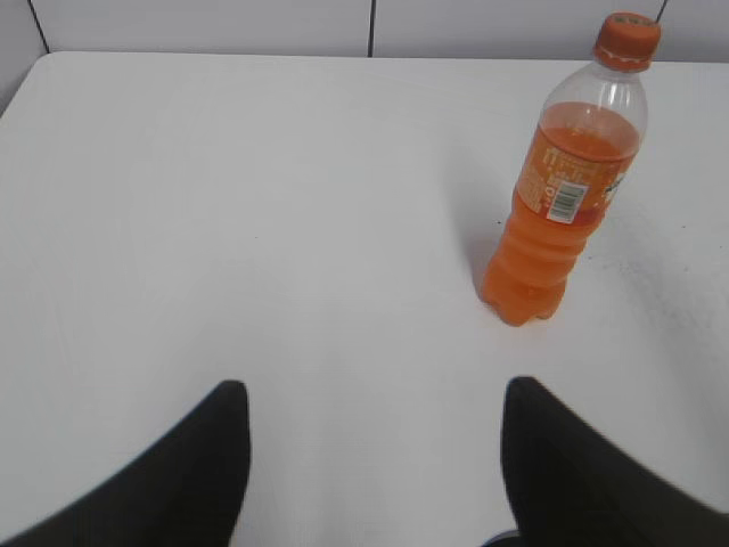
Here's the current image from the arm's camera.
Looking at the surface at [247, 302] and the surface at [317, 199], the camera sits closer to the surface at [247, 302].
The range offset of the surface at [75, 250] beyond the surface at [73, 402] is 3.1 inches.
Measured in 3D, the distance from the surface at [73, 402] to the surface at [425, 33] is 20.0 inches.
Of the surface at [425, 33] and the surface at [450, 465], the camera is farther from the surface at [425, 33].
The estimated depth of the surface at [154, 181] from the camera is 18.3 inches.
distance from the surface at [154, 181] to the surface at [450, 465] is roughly 12.7 inches
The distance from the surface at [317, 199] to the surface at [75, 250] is 7.2 inches.
